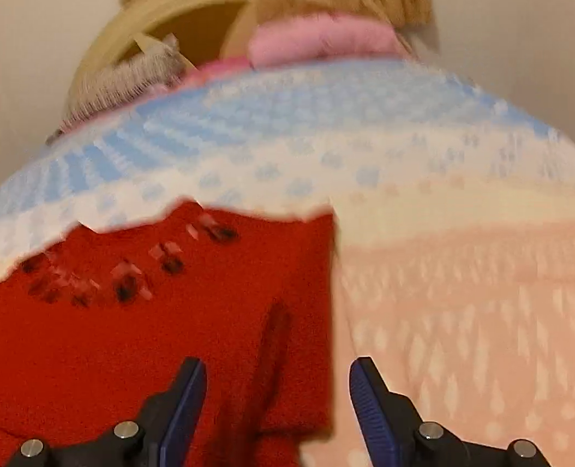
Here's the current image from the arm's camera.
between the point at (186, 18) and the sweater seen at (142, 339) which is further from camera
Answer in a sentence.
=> Between the point at (186, 18) and the sweater seen at (142, 339), the object deeper in the scene is the point at (186, 18).
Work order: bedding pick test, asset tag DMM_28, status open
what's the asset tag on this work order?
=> The asset tag is DMM_28.
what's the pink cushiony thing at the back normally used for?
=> It looks like a pillow, normally used for resting your head on.
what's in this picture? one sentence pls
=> A red piece of fabric, possibly a folded garment, lies on a bed with patterned bedding and pillows behind it, with two dark gripper fingers in the foreground.
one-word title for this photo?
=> Bedroom
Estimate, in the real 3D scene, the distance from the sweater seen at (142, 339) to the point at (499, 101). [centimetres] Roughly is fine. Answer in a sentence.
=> The vector from the sweater seen at (142, 339) to the point at (499, 101) has a length of 69 centimetres.
